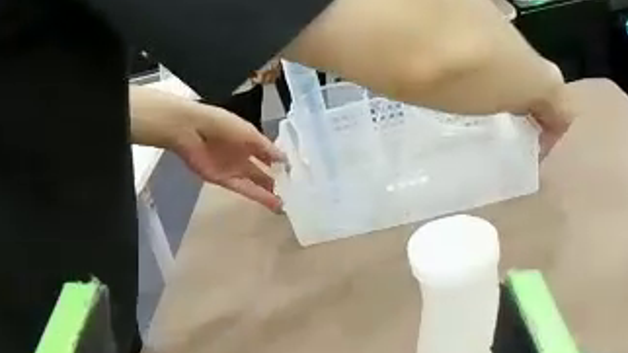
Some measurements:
<question>The white cap at [451, 250]: how wide? Measure in cm.</question>
<answer>5.1 cm</answer>
<question>What distance separates the white cap at [451, 250] from the camera? Measure in cm.</question>
<answer>37.8 cm</answer>
